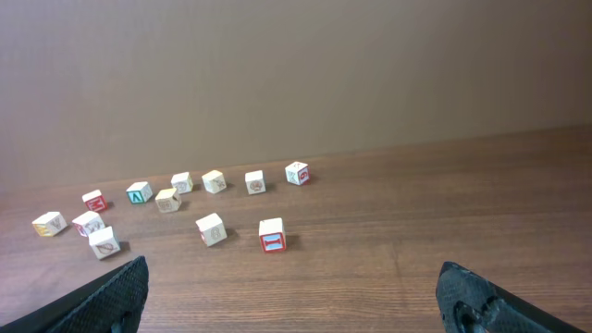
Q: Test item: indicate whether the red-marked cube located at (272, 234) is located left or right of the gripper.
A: Left
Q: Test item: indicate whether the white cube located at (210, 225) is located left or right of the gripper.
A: Left
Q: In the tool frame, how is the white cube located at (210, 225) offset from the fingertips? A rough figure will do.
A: 5 inches left, 7 inches down, 11 inches forward
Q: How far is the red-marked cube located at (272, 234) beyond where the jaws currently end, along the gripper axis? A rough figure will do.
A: About 9 inches
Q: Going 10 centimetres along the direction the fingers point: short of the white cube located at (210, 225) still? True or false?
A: True
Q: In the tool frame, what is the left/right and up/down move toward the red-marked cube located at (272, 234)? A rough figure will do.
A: 1 inch to the left, 6 inches down
